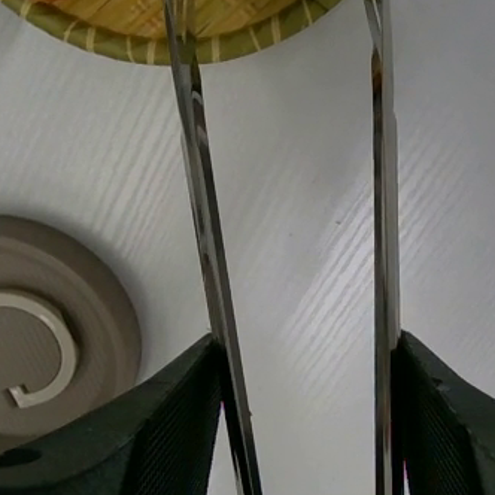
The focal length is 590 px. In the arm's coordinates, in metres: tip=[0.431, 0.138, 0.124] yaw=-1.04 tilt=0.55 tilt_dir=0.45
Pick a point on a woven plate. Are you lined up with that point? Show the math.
Woven plate: pixel (249, 12)
Going straight down, the gripper lands at: (297, 224)
Offset right in the picture ≈ -0.017 m
Offset up in the picture ≈ 0.083 m
Picture right, in the arm's axes = (cos(yaw), sin(yaw)) = (cos(-1.04), sin(-1.04)) = (0.506, -0.862)
Picture up, in the arm's axes = (-sin(yaw), cos(yaw)) = (0.862, 0.506)
Move = offset right × picture right + offset up × picture up = -0.017 × (0.506, -0.862) + 0.083 × (0.862, 0.506) = (0.063, 0.057) m
Goal = tip + move = (0.431, 0.138) + (0.063, 0.057) = (0.494, 0.195) m
Length of the move = √(0.063² + 0.057²) = 0.085 m
Lined up (within 0.02 m)? 0.085 ≥ 0.02, so no
